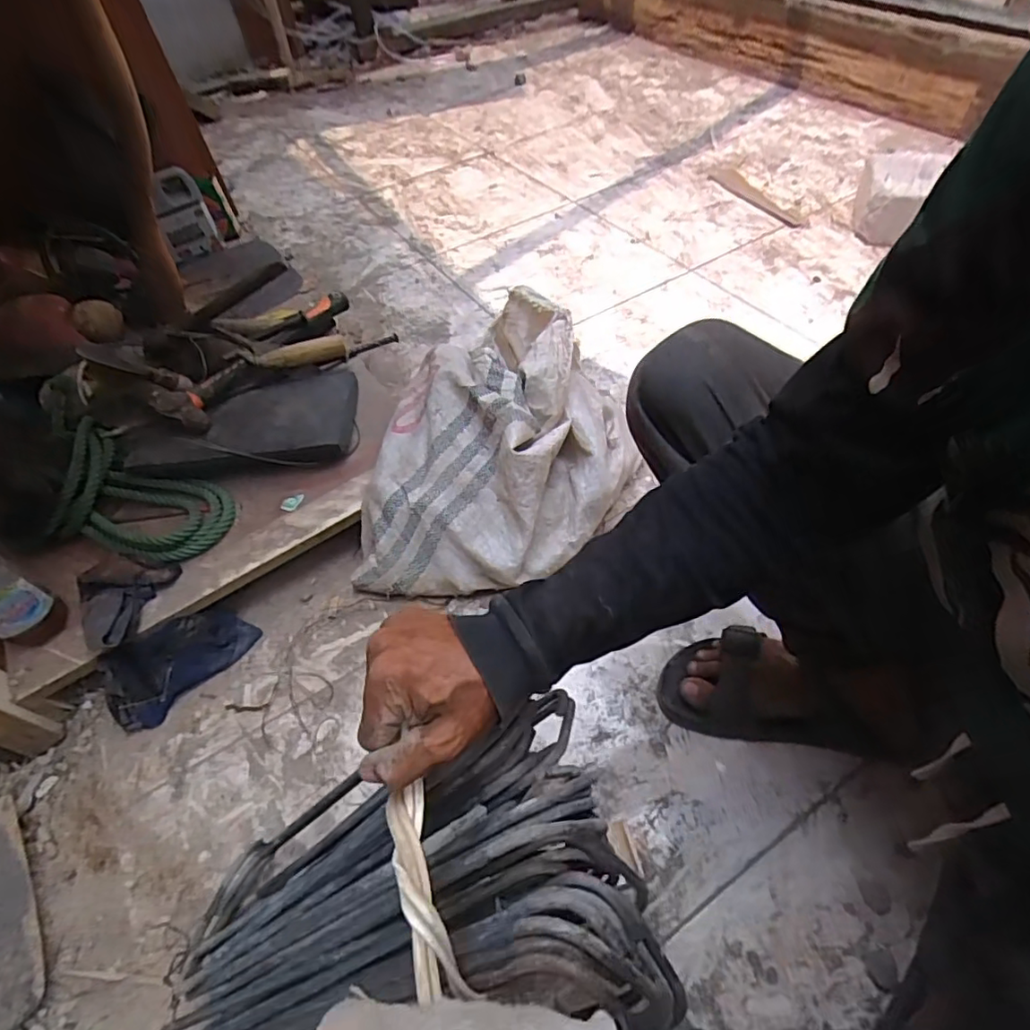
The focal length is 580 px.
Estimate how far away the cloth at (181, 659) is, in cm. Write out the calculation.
Edge pixels: (83, 633), (261, 633)
Actual span ≈ 20.8 cm
Span in pixels = 261 - 83 = 178 px
Depth = focal length · actual span / span in pixels = 580 · 20.8 / 178 = 67.8 cm
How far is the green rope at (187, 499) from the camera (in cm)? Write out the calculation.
Edge pixels: (66, 473), (234, 523)
Actual span ≈ 22.8 cm
Span in pixels = √((234 - 66)² + (523 - 473)²) = 175 px
Depth = focal length · actual span / span in pixels = 580 · 22.8 / 175 = 75.6 cm
